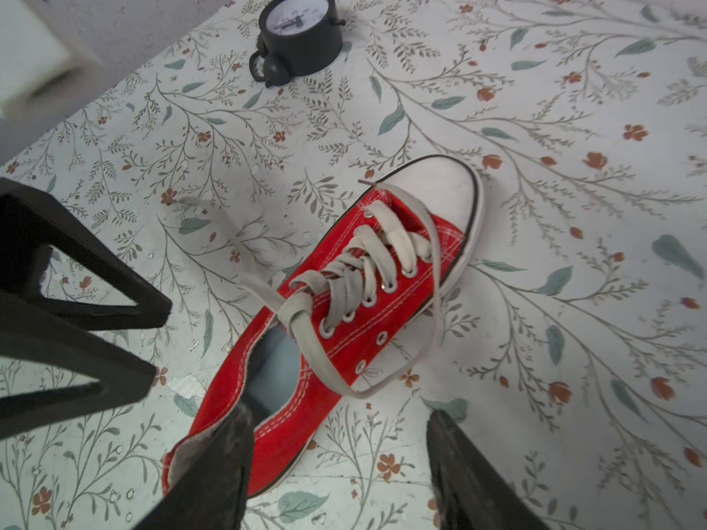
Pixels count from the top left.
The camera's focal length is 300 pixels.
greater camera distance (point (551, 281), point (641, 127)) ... Point (641, 127).
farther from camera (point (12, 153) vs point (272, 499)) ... Point (12, 153).
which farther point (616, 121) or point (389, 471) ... Point (616, 121).
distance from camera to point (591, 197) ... 8.9 inches.
